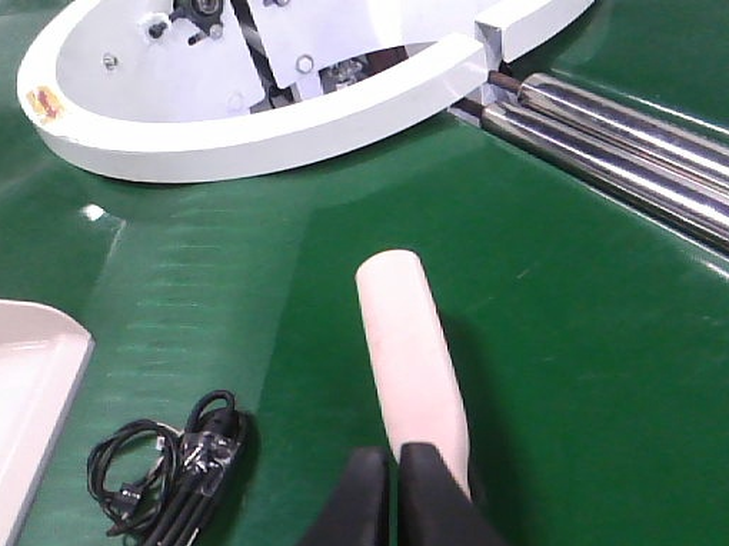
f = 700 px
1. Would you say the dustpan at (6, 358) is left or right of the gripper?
I'm going with left.
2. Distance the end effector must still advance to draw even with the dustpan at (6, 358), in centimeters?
Roughly 33 cm.
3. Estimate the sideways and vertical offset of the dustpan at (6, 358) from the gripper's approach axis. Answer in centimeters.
Move the gripper 25 cm left and 12 cm down.
